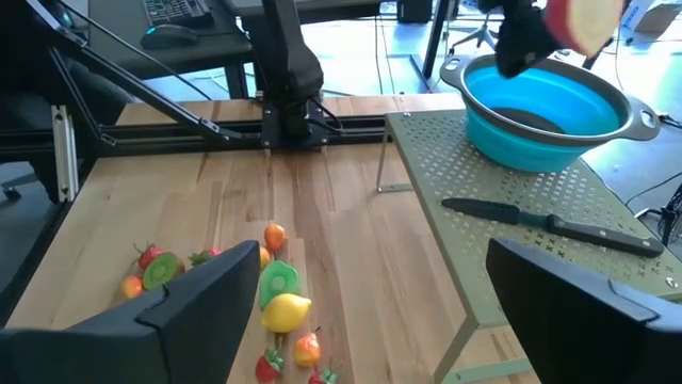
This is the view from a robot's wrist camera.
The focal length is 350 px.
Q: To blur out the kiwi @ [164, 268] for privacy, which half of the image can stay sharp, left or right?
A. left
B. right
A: B
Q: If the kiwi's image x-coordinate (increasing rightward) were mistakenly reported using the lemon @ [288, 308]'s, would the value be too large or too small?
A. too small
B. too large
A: B
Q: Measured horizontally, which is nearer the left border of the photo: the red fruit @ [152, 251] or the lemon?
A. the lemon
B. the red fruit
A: B
